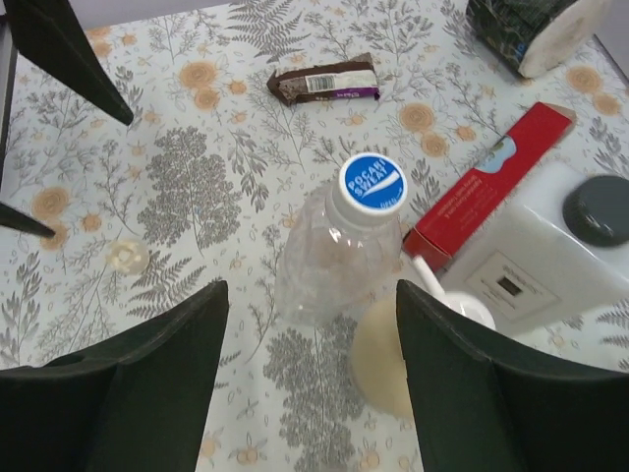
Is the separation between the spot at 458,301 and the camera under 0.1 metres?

Nope

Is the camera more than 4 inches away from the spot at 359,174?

Yep

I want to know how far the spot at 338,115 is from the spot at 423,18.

Approximately 190 millimetres

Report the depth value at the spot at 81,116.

Approximately 448 millimetres

